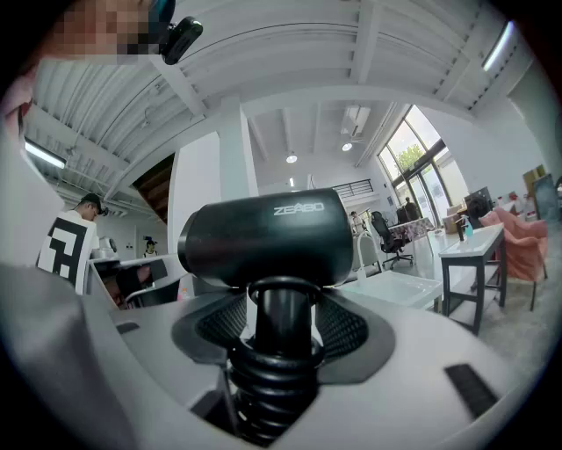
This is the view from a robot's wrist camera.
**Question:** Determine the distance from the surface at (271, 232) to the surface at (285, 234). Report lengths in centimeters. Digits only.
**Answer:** 0.9

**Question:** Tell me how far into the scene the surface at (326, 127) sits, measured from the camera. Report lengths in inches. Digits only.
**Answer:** 172.5

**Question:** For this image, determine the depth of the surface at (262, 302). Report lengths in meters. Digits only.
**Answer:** 0.085

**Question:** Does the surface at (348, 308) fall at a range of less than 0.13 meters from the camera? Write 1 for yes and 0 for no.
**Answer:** 1

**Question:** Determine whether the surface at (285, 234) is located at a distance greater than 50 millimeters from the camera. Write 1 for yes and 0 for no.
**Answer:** 1

